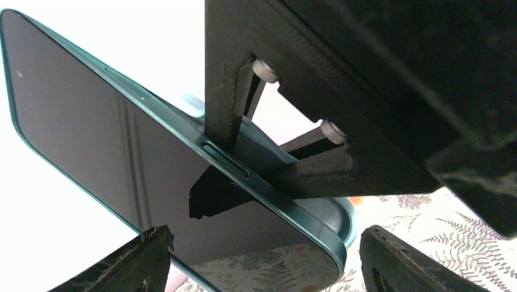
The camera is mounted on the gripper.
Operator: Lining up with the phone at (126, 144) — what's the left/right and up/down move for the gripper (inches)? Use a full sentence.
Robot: The end effector points straight at the phone at (126, 144) after shifting 2.0 in left and 1.3 in up.
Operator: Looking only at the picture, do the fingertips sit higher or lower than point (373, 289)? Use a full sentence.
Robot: In the picture, the fingertips appear higher than point (373, 289).
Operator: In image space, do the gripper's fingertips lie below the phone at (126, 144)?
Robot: Yes.
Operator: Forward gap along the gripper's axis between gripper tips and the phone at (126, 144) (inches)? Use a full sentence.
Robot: The axial distance from the jaws to the phone at (126, 144) is 0.5 in.
